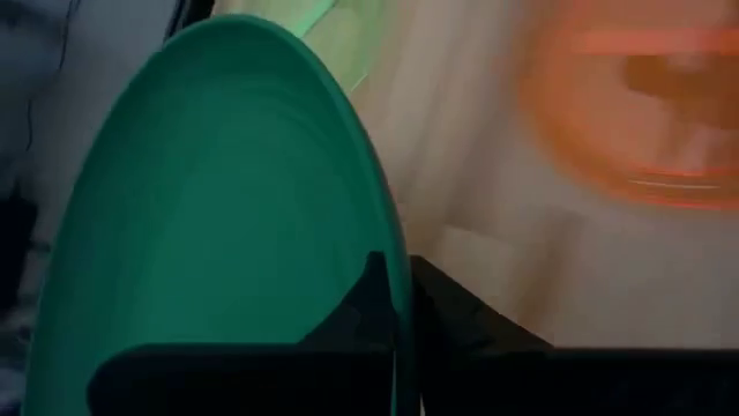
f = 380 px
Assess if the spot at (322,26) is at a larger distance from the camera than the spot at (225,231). yes
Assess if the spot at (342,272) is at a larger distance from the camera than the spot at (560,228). no
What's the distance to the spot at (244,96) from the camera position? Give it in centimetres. approx. 15.6 centimeters
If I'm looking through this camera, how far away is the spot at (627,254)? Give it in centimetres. approx. 17.3 centimeters
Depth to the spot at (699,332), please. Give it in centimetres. approx. 16.0 centimeters
